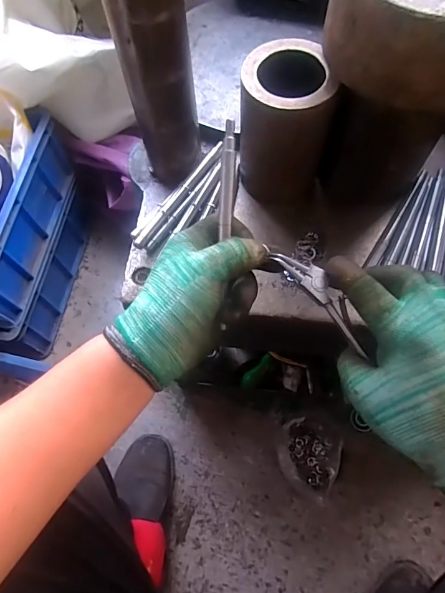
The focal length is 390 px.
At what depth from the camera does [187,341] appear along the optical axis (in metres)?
0.283

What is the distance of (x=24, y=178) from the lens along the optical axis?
2.256ft

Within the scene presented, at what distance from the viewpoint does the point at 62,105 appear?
0.743 meters

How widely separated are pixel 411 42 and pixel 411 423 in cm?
25.3

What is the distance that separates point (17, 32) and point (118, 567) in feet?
2.543

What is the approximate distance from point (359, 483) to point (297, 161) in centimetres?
61.4

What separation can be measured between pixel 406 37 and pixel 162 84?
0.202 metres

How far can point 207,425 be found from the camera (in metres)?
0.785

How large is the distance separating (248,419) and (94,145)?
2.119 ft

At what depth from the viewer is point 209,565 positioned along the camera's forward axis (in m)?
0.693

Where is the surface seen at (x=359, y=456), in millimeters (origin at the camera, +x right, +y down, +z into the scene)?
(257, 301, 742)

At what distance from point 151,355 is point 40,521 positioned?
140 millimetres

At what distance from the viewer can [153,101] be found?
0.370 metres

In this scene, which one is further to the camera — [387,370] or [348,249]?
[348,249]

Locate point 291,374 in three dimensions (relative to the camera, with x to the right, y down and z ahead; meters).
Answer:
(0.139, 0.158, 0.795)

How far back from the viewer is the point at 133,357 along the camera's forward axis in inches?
10.69

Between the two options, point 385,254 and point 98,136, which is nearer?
point 385,254

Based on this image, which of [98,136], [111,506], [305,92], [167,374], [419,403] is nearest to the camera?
[419,403]

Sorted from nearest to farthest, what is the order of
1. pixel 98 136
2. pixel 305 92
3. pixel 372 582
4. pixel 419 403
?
pixel 419 403, pixel 305 92, pixel 372 582, pixel 98 136

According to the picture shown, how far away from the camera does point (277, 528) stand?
0.711 m

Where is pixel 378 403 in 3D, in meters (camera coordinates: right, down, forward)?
(0.107, 0.074, 0.271)

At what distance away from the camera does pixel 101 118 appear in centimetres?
78.4

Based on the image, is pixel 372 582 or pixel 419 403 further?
pixel 372 582
